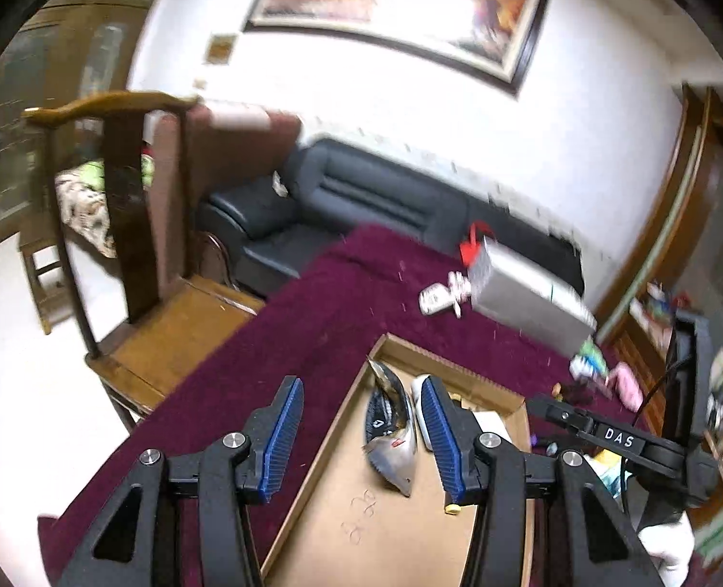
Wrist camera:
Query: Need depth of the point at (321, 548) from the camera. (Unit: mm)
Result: Roughly 151 mm
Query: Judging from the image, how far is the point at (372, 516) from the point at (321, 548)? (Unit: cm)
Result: Roughly 5.0 cm
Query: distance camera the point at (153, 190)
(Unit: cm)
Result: Roughly 94.3 cm
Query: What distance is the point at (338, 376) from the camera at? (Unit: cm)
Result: Roughly 30.0 cm
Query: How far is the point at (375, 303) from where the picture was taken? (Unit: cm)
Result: Roughly 44.3 cm
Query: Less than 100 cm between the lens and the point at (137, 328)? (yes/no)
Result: Yes
